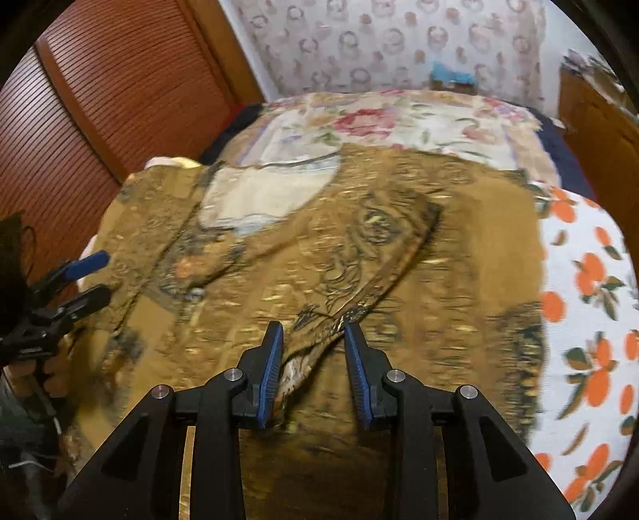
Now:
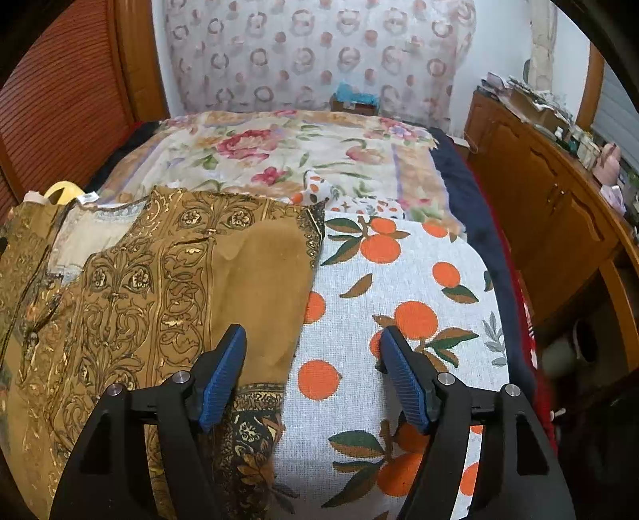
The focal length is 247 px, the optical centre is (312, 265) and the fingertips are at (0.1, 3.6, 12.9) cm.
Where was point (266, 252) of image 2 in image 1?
[508, 202]
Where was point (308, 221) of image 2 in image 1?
[522, 182]
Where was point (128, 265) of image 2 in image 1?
[356, 209]
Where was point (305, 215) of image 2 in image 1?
[517, 177]
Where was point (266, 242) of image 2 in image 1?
[504, 194]
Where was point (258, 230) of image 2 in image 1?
[488, 185]
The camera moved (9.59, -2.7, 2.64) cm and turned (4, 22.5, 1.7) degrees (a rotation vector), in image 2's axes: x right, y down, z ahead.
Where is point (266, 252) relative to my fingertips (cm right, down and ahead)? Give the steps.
Match in image 1: (508, 202)
Lens distortion: too large to triangulate
Depth by eye ≈ 14.7 cm
Right of the camera = (x - centre x) × depth / focal length = (266 - 312) × 14.7 / 247 = -2.7 cm
Down from the camera = (y - centre y) × depth / focal length = (252 - 265) × 14.7 / 247 = -0.8 cm
From the fingertips = (right, down, depth) - fingertips = (-2.7, -0.8, 14.7) - (0.1, 3.6, 12.9) = (-2.8, -4.4, 1.8) cm
If I closed now, would that point be between the fingertips? no
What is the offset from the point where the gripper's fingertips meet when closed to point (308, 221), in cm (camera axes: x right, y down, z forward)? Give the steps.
Match in image 1: (522, 182)
Lens distortion: too large to triangulate
Depth by eye ≈ 16.0 cm
Right of the camera = (x - centre x) × depth / focal length = (308 - 312) × 16.0 / 247 = -0.3 cm
Down from the camera = (y - centre y) × depth / focal length = (221 - 265) × 16.0 / 247 = -2.9 cm
From the fingertips = (right, down, depth) - fingertips = (-0.3, -2.9, 16.0) - (0.1, 3.6, 12.9) = (-0.4, -6.5, 3.1) cm
If I closed now, would that point be between the fingertips? no
